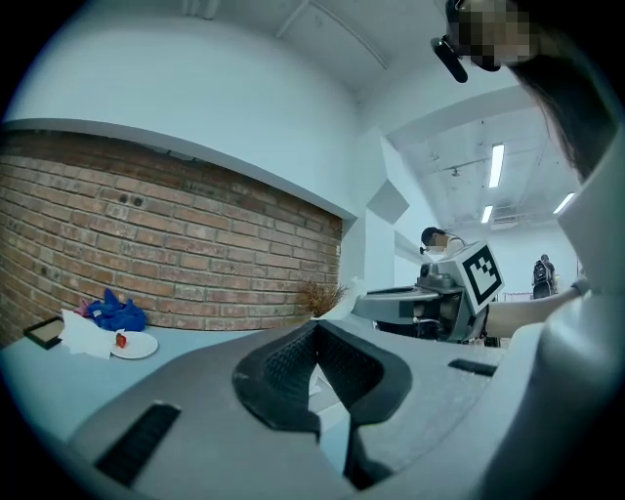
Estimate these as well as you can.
Need depth of the spot at (266, 277) from the camera. Round it. Tell me briefly.
The camera is 65 centimetres from the spot at (266, 277).
Need depth of the spot at (236, 301) from the camera. Round it. Tell me briefly.
The camera is 56 centimetres from the spot at (236, 301).
Need depth of the spot at (437, 315) from the camera. Round it. Tell me briefly.
The camera is 13 centimetres from the spot at (437, 315).
Need depth of the spot at (179, 300) from the camera. Round it. Tell me briefly.
The camera is 42 centimetres from the spot at (179, 300).
Need depth of the spot at (251, 342) from the camera. Round it. Tell me briefly.
The camera is 7 centimetres from the spot at (251, 342).
Need depth of the spot at (313, 267) from the camera. Round it. Tell me briefly.
The camera is 83 centimetres from the spot at (313, 267).
